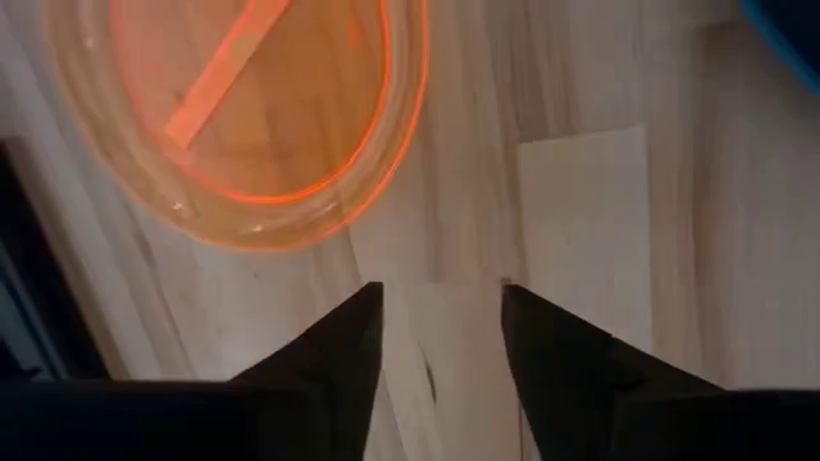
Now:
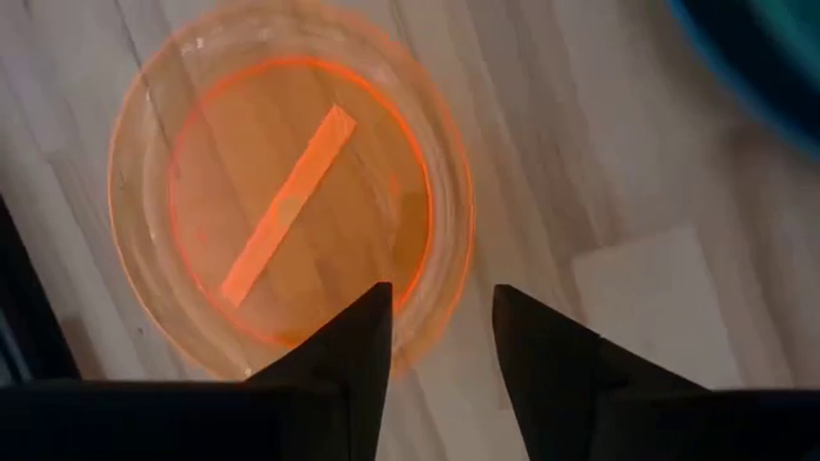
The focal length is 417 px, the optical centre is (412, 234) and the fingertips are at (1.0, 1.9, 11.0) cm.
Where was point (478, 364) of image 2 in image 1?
[413, 232]
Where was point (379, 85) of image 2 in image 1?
out of view
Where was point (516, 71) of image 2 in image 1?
out of view
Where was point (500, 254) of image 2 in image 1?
[449, 122]
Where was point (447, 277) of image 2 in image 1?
[392, 136]
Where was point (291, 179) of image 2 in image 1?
[249, 10]
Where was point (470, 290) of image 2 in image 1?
[413, 155]
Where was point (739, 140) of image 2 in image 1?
[713, 39]
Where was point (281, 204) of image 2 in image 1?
[236, 38]
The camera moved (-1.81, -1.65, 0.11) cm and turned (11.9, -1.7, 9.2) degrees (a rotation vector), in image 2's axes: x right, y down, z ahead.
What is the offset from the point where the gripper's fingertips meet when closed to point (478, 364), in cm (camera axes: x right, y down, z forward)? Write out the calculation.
Match in image 1: (413, 232)
Lens distortion: small
Without the rotation = (413, 232) rotated by (-11.9, 1.7, -9.2) degrees = (432, 318)
Parallax in x = 432 - 478 = -46 px
Pixels from centre = 432 - 412 = 20 px
Depth = (focal length · move right - pixels from centre · move ahead) / parallax = (417 · (-1.81) - 20 · 0.11) / (-46) = (-754.77 - 2.2) / (-46) = -756.97 / (-46) = 16.5 cm
Right of the camera = (x - centre x) · depth / focal length = (478 - 412) · 16.5 / 417 = 2.6 cm
Down from the camera = (y - centre y) · depth / focal length = (364 - 234) · 16.5 / 417 = 5.1 cm
From the fingertips = (right, down, depth) - fingertips = (2.6, 5.1, 16.5) - (1.0, 1.9, 11.0) = (1.6, 3.2, 5.5) cm
Is that point where the fingertips would close? no
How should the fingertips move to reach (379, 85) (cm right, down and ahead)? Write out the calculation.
Match in image 1: out of view, so can't triangulate
Depth ≈ 15.6 cm
Right of the camera = (x - centre x) · depth / focal length = (379 - 412) · 15.6 / 417 = -1.2 cm
Down from the camera = (y - centre y) · depth / focal length = (85 - 234) · 15.6 / 417 = -5.6 cm
From the fingertips = (right, down, depth) - fingertips = (-1.2, -5.6, 15.6) - (1.0, 1.9, 11.0) = (-2.2, -7.5, 4.6) cm
Is that point where the fingertips would close? no
